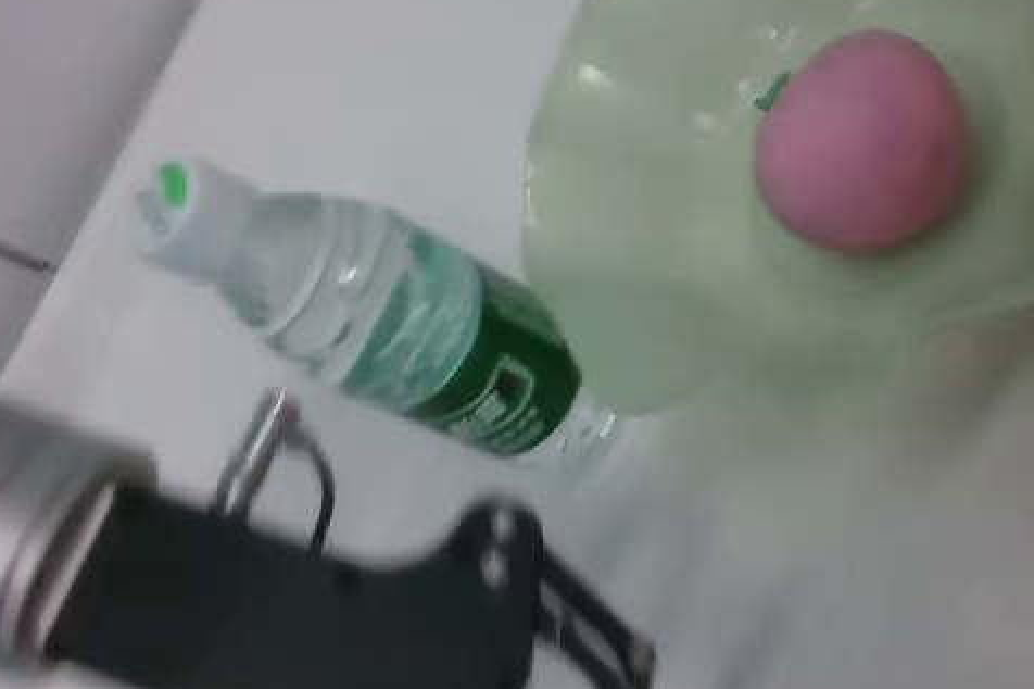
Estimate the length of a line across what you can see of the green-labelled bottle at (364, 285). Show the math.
True span ≈ 5.5 cm
Edge pixels: (314, 377), (402, 217)
Apparent span = sqrt((402 - 314)^2 + (377 - 217)^2) = 183 px
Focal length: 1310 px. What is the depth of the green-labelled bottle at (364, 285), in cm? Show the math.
Depth = focal length * true span / apparent span = 1310 * 5.5 / 183 = 39.4 cm
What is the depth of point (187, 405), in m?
0.634
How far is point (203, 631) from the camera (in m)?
0.285
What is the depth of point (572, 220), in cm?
45.3
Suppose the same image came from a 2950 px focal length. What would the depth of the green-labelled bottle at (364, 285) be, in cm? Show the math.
Depth = focal length * true span / apparent span = 2950 * 5.5 / 183 = 88.7 cm
